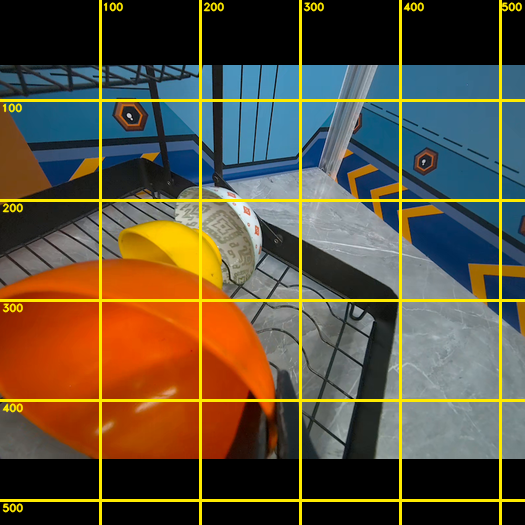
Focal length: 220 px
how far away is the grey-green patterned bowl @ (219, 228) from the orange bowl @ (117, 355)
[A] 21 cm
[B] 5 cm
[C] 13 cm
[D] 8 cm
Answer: [A]
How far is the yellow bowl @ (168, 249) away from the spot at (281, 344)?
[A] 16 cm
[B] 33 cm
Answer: [A]
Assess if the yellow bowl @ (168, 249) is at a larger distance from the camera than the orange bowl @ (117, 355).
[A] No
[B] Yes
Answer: [B]
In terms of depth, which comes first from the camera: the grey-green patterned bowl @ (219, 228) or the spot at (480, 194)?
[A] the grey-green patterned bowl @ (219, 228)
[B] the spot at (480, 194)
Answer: [A]
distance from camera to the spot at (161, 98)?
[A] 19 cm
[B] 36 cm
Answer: [B]
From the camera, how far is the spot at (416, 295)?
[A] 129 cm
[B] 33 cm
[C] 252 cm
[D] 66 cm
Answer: [B]
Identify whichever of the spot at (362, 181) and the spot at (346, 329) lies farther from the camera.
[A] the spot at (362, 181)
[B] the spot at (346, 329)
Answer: [A]
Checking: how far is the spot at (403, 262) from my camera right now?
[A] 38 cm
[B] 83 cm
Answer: [A]
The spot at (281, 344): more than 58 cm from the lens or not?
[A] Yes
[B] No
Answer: [B]
